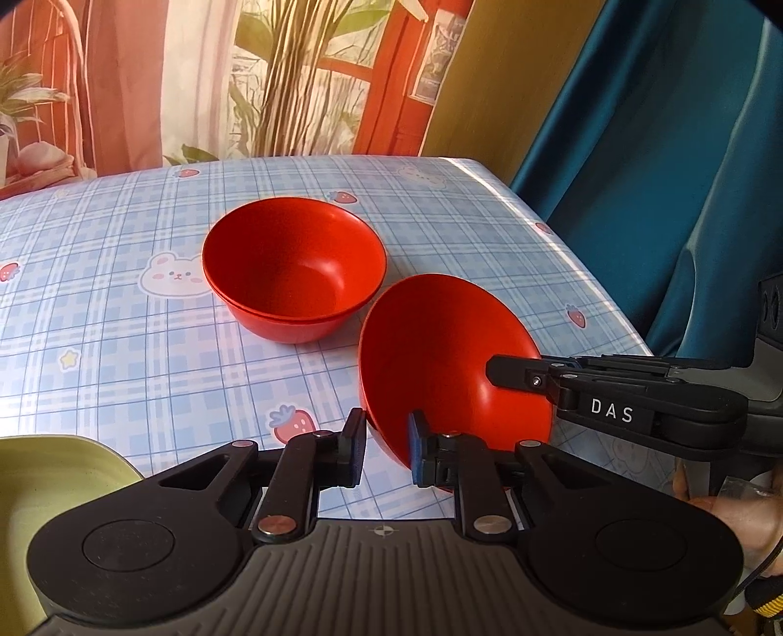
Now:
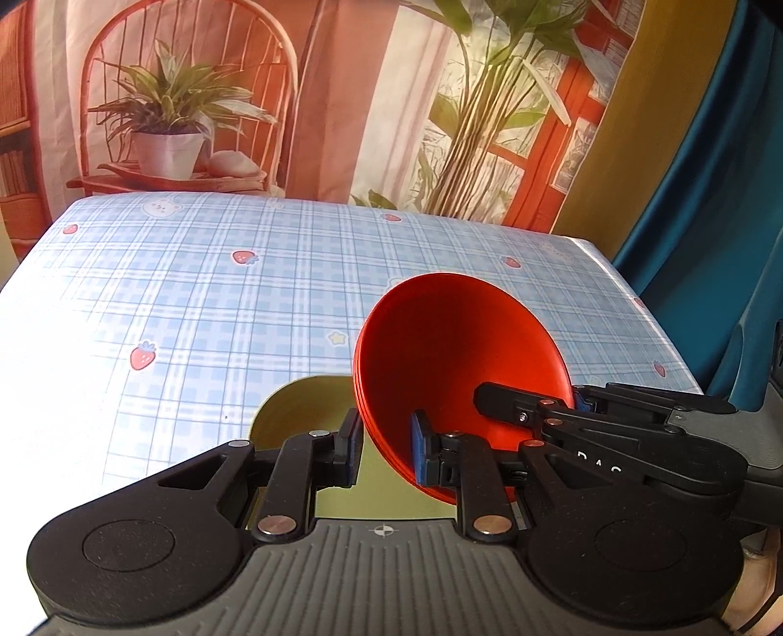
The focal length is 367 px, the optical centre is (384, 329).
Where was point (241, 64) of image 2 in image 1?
[28, 48]
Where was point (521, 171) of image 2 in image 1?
[367, 85]
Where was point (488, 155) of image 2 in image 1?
[319, 72]
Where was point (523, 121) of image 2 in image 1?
[360, 22]
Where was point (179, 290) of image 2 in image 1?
out of view
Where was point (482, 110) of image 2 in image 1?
[301, 20]
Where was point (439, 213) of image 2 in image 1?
[272, 154]
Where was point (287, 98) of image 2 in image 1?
[74, 68]
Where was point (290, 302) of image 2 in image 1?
[34, 320]
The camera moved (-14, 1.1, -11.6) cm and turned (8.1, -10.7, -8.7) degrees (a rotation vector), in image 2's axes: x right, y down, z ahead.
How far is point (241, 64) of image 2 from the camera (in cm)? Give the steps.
In image 1: (28, 48)
Lens distortion: too large to triangulate
Depth by eye ≈ 41.5 cm
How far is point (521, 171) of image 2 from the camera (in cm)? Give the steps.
In image 1: (367, 85)
Lens distortion: too large to triangulate
Depth by eye ≈ 58.3 cm
